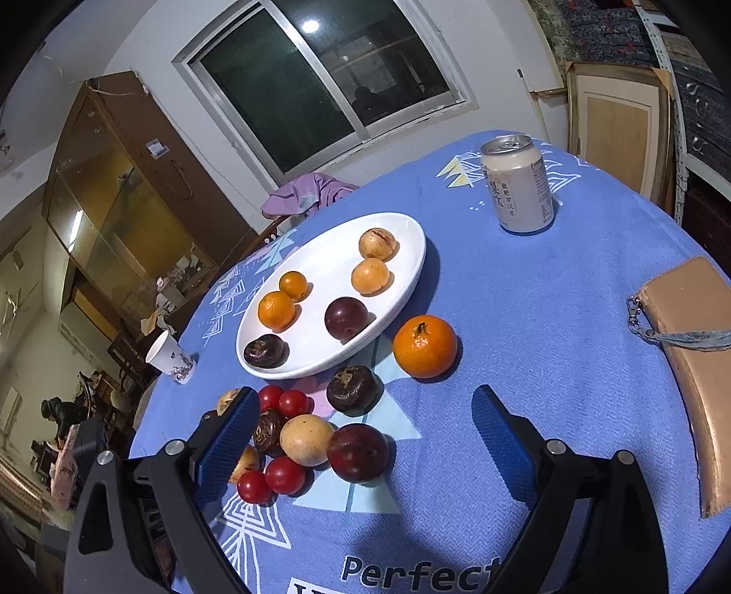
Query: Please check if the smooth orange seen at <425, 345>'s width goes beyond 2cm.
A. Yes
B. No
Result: A
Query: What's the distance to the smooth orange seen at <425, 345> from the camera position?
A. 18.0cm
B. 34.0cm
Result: A
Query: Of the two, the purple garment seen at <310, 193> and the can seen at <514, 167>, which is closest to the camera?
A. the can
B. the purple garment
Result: A
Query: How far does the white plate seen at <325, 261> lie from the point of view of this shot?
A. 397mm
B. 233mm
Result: A
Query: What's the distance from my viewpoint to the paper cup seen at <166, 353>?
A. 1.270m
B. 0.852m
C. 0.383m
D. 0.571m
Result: C
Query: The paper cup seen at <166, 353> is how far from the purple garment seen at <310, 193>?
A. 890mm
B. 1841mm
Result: A
